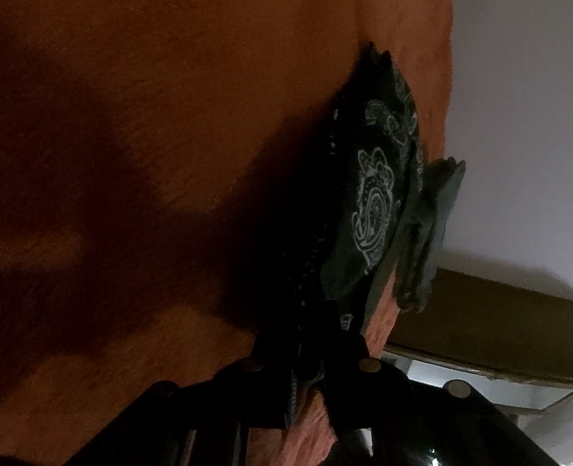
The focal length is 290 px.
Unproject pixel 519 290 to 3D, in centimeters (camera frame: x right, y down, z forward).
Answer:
(143.8, 36.8, 136.7)

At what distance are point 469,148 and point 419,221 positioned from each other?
77.8cm

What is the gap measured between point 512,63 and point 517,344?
1.460 metres

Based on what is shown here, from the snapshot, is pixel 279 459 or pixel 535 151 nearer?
pixel 279 459

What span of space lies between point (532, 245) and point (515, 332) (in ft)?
1.732

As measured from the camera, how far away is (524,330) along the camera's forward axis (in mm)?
1222

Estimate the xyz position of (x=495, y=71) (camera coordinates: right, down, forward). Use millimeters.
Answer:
(752, -595, 745)

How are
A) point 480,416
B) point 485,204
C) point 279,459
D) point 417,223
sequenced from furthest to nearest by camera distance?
1. point 485,204
2. point 417,223
3. point 279,459
4. point 480,416

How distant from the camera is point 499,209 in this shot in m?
1.126

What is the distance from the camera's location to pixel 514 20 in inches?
22.63

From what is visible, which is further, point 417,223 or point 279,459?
point 417,223

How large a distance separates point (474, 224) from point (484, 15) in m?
1.003

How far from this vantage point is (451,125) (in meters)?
0.988

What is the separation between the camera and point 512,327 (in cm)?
126.4

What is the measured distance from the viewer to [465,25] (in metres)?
0.686

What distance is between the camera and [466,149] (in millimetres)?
1025

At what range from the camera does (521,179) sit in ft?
3.176

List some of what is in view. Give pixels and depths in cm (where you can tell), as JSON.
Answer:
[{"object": "orange blanket", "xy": [146, 99]}, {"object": "box", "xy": [502, 328], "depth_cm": 128.0}, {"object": "black cloth", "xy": [374, 199]}]
